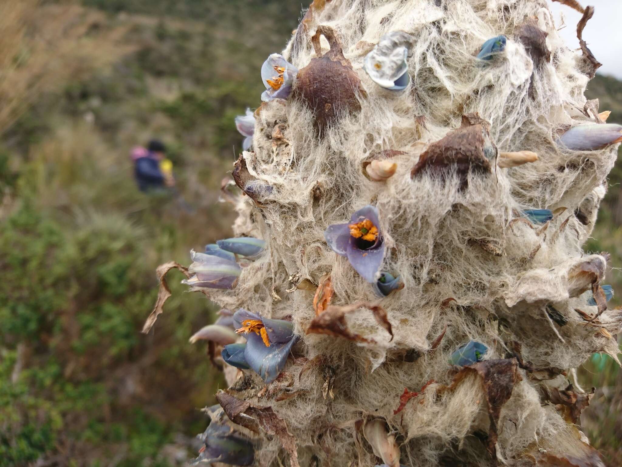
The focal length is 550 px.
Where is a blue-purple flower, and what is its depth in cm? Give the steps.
Location: (359, 241)
Opposite edges: (352, 214), (372, 282)
Span in the image = sqrt((372 - 352)**2 + (282 - 214)**2) = 71 px
Actual span ~ 2.7 cm
Distance from the camera = focal length * actual span / span in the image = 550 * 2.7 / 71 = 20.9 cm
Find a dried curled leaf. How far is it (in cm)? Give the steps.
Location: (493, 389)
Opposite edges: (490, 360), (493, 458)
Span in the image = sqrt((493 - 490)**2 + (458 - 360)**2) = 98 px
Actual span ~ 3.5 cm
Distance from the camera = focal length * actual span / span in the image = 550 * 3.5 / 98 = 19.6 cm
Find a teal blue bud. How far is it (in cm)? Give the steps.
Location: (242, 245)
Opposite edges: (216, 242), (265, 247)
Span in the image = sqrt((265 - 216)**2 + (247 - 242)**2) = 49 px
Actual span ~ 2.3 cm
Distance from the camera = focal length * actual span / span in the image = 550 * 2.3 / 49 = 25.8 cm
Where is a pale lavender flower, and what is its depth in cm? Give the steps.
Location: (212, 272)
Opposite edges: (188, 269), (239, 275)
Span in the image = sqrt((239 - 188)**2 + (275 - 269)**2) = 51 px
Actual span ~ 2.4 cm
Distance from the camera = focal length * actual span / span in the image = 550 * 2.4 / 51 = 25.9 cm
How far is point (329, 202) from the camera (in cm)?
23.3
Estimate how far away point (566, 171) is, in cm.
22.9
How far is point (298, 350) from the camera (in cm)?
24.1
